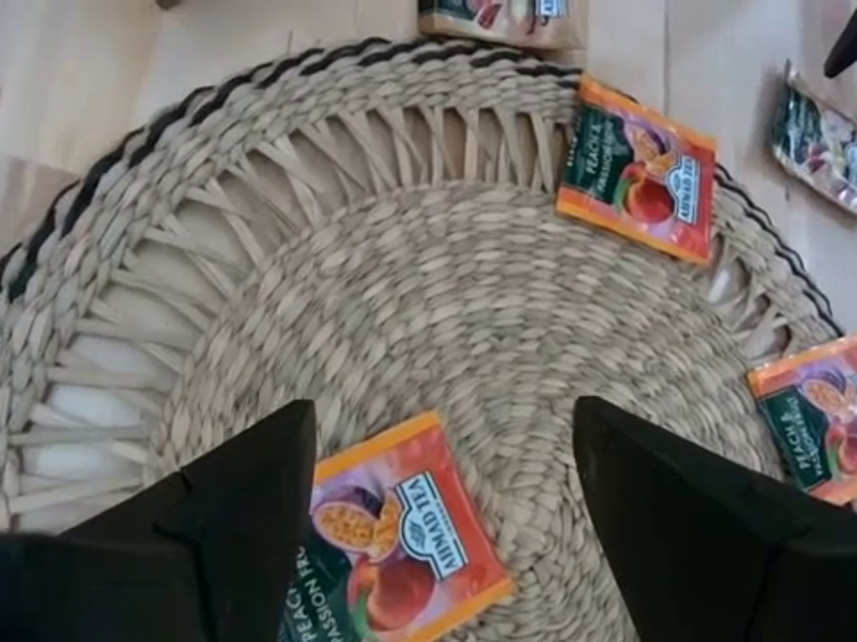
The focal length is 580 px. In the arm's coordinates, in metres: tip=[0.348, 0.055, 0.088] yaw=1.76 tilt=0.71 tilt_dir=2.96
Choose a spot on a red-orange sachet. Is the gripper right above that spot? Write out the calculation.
Red-orange sachet: pixel (393, 534)
Where the gripper would land: (353, 460)
Gap right in the picture ~ 0.013 m
Gap up in the picture ~ -0.022 m
Picture right, in the arm's axes = (cos(yaw), sin(yaw)) = (cos(1.76), sin(1.76)) = (-0.188, 0.982)
Picture up, in the arm's axes = (-sin(yaw), cos(yaw)) = (-0.982, -0.188)
Move = gap right * picture right + gap up * picture up = 0.013 * (-0.188, 0.982) + (-0.022) * (-0.982, -0.188) = (0.019, 0.017) m
Target = tip + move = (0.348, 0.055) + (0.019, 0.017) = (0.367, 0.072) m
Length of the move = sqrt(0.019**2 + 0.017**2) = 0.025 m
Lined up (within 0.02 m)? 0.025 >= 0.02, so no
